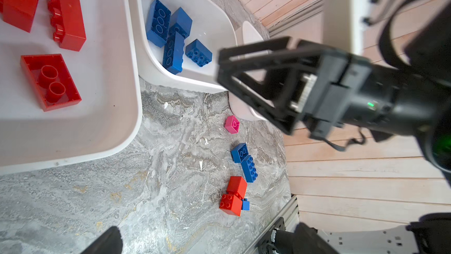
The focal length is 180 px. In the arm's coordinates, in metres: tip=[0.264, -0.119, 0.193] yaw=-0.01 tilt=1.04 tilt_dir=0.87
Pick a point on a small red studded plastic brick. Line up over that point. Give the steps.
Small red studded plastic brick: at (46, 69)
Where the gripper would land: (94, 207)
Error right in the picture: about -0.069 m
Error up in the picture: about 0.130 m
Picture right, in the arm's axes = (cos(yaw), sin(yaw)) = (cos(-0.01), sin(-0.01)) = (1.000, -0.010)
Picture up, in the arm's axes = (-sin(yaw), cos(yaw)) = (0.010, 1.000)
Move = error right * picture right + error up * picture up = -0.069 * (1.000, -0.010) + 0.130 * (0.010, 1.000) = (-0.068, 0.131) m
New position = tip + move = (0.264, -0.119) + (-0.068, 0.131) = (0.196, 0.012) m
Distance to move = sqrt((-0.068)^2 + 0.131^2) = 0.148 m
Lined up before moving (within 0.02 m)? 0.148 >= 0.02, so no
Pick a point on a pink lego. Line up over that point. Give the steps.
Pink lego: at (231, 126)
Where the gripper would land: (94, 207)
Error right in the picture: about 0.266 m
Error up in the picture: about 0.150 m
Picture right, in the arm's axes = (cos(yaw), sin(yaw)) = (cos(-0.01), sin(-0.01)) = (1.000, -0.010)
Picture up, in the arm's axes = (-sin(yaw), cos(yaw)) = (0.010, 1.000)
Move = error right * picture right + error up * picture up = 0.266 * (1.000, -0.010) + 0.150 * (0.010, 1.000) = (0.268, 0.147) m
New position = tip + move = (0.264, -0.119) + (0.268, 0.147) = (0.532, 0.028) m
Distance to move = sqrt(0.268^2 + 0.147^2) = 0.306 m
Lined up before moving (within 0.02 m)? 0.306 >= 0.02, so no
